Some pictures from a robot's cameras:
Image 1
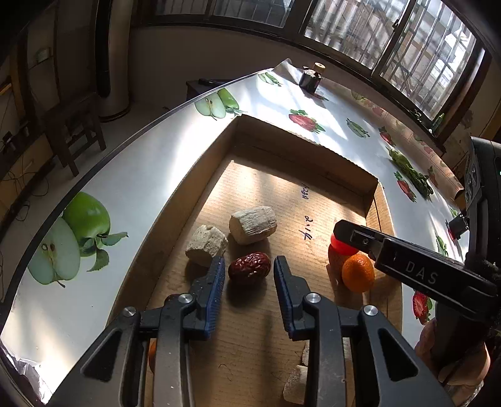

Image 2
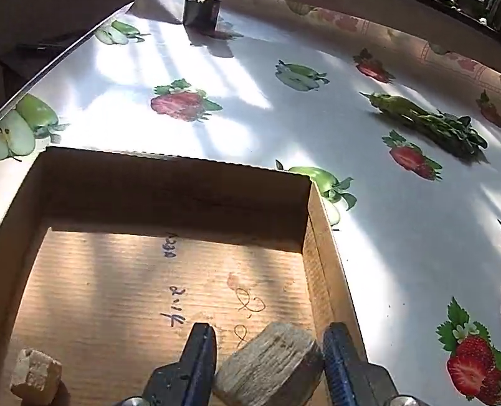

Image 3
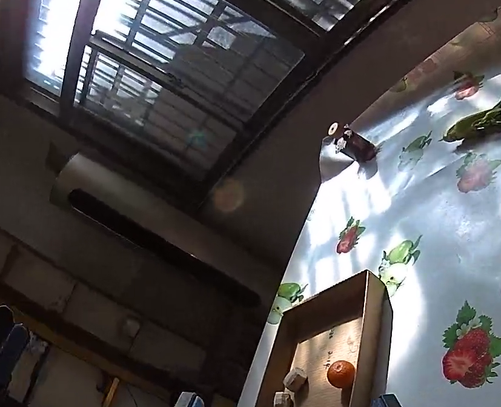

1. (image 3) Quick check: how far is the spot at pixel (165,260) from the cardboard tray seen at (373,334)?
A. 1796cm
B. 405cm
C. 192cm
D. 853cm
C.
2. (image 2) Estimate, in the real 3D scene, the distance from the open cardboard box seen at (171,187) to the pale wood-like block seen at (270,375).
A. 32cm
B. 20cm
B.
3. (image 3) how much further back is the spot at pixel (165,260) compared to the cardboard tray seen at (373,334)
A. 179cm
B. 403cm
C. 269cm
A.
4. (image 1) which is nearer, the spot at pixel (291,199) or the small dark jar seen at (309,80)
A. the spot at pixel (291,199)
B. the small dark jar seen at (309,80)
A.
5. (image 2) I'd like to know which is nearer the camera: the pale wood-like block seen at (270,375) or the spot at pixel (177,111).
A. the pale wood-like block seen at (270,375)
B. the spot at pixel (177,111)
A.
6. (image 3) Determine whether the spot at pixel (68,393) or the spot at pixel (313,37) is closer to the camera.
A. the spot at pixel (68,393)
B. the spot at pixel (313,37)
B.
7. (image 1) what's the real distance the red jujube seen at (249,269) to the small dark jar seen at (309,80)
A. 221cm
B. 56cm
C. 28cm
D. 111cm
B.
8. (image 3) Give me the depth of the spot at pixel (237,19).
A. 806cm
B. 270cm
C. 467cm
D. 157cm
D.
